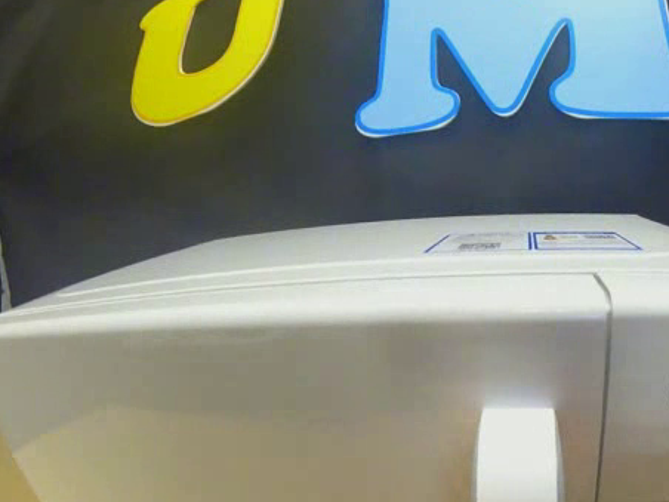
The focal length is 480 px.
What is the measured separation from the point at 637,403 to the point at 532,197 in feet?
1.23

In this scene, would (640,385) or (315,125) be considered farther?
(315,125)

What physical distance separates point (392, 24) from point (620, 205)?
1.096 feet

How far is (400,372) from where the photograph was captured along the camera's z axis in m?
0.11

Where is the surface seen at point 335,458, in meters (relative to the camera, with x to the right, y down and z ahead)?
(-0.003, 0.065, 0.125)

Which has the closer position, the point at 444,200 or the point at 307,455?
the point at 307,455

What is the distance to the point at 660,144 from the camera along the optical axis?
0.37m

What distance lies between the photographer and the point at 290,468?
0.13m

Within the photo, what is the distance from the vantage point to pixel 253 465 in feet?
0.45

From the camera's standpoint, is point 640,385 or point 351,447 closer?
point 640,385

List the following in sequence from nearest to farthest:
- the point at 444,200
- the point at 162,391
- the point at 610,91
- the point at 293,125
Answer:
the point at 162,391 < the point at 610,91 < the point at 444,200 < the point at 293,125

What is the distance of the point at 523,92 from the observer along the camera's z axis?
42.8 cm

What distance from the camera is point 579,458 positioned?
0.10 m

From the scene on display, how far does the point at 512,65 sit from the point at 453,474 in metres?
0.45

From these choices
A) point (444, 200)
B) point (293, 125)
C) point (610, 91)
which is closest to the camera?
point (610, 91)

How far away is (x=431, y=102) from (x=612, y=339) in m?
0.43

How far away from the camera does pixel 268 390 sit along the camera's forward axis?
12.9 centimetres

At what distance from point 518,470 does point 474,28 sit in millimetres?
489

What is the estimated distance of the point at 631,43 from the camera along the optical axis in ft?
1.22

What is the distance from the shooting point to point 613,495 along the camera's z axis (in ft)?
0.32

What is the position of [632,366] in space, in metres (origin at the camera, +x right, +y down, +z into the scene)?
(0.067, 0.028, 0.091)

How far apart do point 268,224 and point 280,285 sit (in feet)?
1.42

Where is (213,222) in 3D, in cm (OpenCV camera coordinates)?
(-15.4, -4.7, 60.5)
